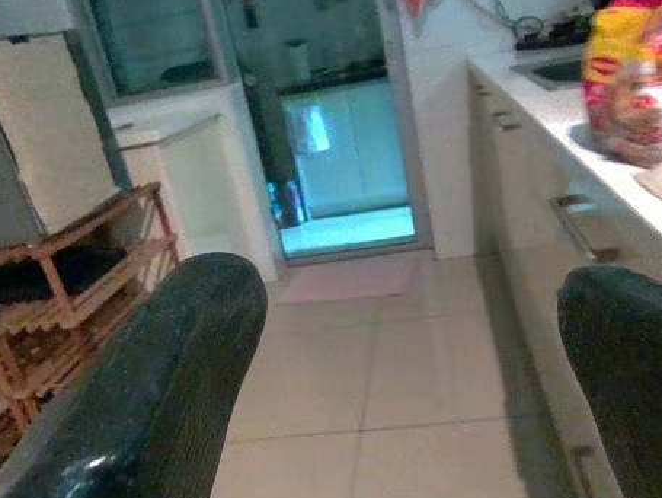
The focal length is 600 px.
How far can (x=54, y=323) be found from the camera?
4.005 ft

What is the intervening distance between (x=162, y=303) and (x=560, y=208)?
2.165 ft

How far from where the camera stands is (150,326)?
75mm

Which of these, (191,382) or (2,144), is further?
(2,144)

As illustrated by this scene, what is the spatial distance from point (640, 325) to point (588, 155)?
0.554 metres

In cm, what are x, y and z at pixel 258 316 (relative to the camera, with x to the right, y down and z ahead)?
(-1.2, 1.1, 10.2)

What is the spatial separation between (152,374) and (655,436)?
6.2cm

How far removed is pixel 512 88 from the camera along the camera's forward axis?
1.028m

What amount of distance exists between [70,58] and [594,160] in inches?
45.32

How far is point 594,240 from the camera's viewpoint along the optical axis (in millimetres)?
541

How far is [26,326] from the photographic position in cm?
122.7

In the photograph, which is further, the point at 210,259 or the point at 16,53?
the point at 16,53

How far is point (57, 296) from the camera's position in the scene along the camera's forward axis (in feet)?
3.963

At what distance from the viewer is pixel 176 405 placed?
2.69 inches

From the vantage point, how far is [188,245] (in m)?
1.693

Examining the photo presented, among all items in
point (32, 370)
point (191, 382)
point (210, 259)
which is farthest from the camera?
point (32, 370)

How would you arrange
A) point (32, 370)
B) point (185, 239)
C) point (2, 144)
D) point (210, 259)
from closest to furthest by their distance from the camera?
point (210, 259)
point (2, 144)
point (32, 370)
point (185, 239)

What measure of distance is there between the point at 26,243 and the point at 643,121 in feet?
3.635

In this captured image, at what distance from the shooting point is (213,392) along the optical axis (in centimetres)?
8.2

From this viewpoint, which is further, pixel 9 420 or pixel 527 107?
pixel 9 420

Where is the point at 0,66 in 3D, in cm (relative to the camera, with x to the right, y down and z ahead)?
(-60.2, -33.4, 109.8)

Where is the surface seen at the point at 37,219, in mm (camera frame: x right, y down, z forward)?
(-564, -58, 1166)
